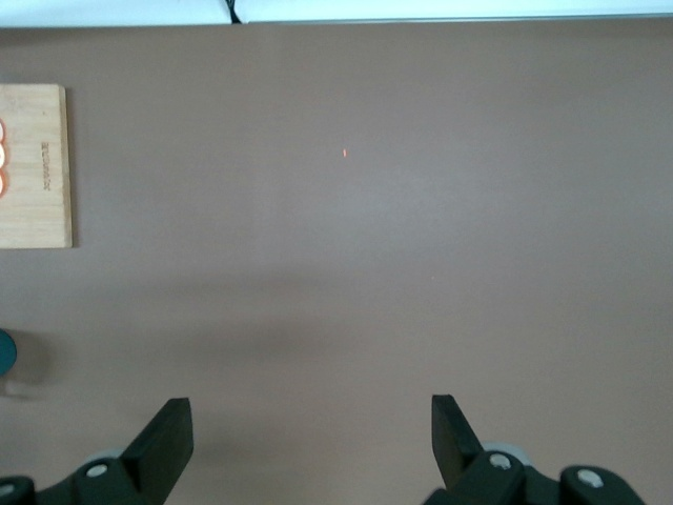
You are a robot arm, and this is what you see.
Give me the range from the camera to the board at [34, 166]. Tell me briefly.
Its depth is about 23.2 inches.
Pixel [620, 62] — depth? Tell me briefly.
Looks like 23.8 inches.
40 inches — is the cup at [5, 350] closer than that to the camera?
Yes
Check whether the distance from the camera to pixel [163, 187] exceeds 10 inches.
Yes
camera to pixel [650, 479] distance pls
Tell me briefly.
About 25.2 inches.
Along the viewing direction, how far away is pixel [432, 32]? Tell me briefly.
That's 23.7 inches.
